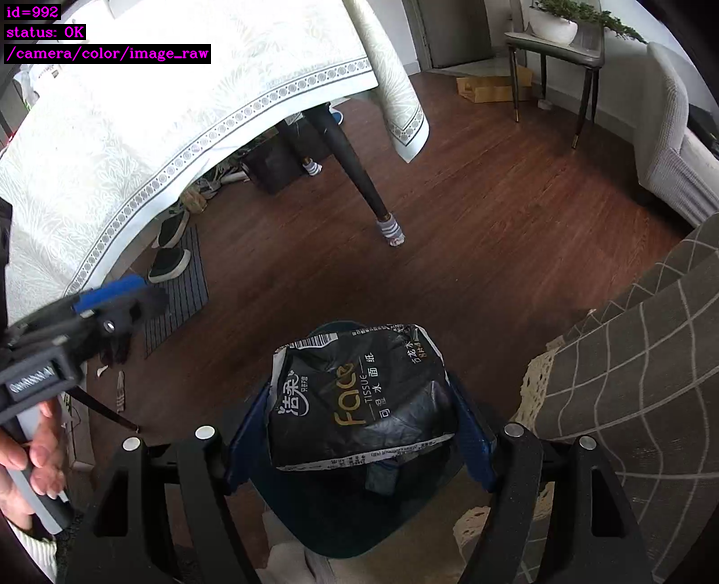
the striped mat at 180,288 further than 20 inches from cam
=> Yes
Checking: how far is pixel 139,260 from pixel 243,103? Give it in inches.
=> 56.9 inches
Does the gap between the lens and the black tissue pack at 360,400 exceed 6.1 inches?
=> No
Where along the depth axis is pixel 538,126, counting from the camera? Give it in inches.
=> 33.1 inches
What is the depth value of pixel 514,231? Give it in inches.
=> 24.8 inches
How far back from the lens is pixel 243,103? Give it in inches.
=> 10.3 inches
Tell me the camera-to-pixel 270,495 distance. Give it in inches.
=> 9.6 inches
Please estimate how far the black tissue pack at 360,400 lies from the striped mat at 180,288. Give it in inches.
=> 42.3 inches
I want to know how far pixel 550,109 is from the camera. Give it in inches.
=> 35.4 inches
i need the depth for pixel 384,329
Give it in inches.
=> 4.7 inches
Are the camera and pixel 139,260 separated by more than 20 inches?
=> Yes
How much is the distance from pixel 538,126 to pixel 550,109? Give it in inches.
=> 12.1 inches
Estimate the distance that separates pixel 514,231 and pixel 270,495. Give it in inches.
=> 29.8 inches
